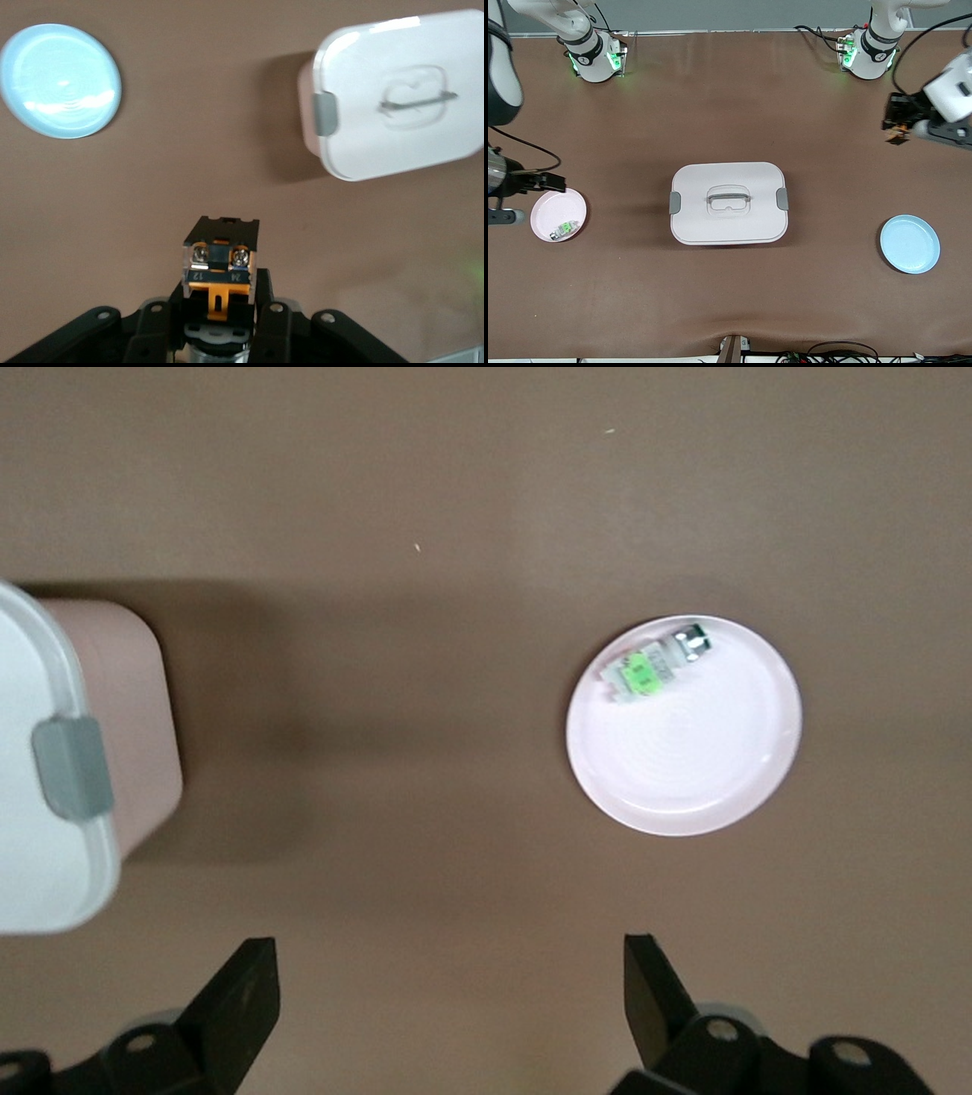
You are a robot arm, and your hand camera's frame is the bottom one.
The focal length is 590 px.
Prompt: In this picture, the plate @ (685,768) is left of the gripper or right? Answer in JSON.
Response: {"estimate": "right"}

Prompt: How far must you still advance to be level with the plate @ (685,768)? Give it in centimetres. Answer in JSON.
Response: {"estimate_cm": 32.9}

